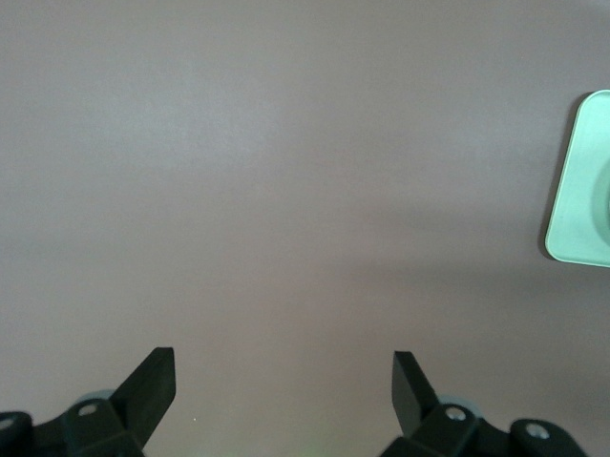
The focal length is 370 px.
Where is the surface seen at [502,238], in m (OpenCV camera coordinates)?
(0.323, 0.016, 0.598)

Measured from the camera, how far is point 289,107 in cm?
57.2

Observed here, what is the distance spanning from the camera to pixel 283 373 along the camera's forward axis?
644 millimetres

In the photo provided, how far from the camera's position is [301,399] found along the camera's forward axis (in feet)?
2.139

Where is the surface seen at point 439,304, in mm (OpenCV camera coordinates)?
(226, 129, 618)

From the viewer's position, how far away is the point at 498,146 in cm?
57.5

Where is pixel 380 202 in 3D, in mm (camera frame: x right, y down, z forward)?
(121, -41, 593)

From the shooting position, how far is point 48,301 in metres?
0.632

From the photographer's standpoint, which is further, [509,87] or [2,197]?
[2,197]

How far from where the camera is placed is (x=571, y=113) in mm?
565

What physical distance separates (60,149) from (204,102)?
0.805ft

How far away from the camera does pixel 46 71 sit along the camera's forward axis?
571mm

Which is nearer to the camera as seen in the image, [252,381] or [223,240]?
[223,240]

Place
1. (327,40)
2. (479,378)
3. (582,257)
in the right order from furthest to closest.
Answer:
(479,378), (582,257), (327,40)

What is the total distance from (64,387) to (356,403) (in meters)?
0.524

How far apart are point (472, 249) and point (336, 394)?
342mm

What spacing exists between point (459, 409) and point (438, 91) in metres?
0.553

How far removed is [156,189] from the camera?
597 millimetres

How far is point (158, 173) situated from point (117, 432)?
21.81 inches

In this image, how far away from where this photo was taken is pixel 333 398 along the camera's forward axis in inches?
25.60

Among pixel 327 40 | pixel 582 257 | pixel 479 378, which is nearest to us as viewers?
pixel 327 40

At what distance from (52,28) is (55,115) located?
0.128 m

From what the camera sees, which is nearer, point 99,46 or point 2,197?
point 99,46
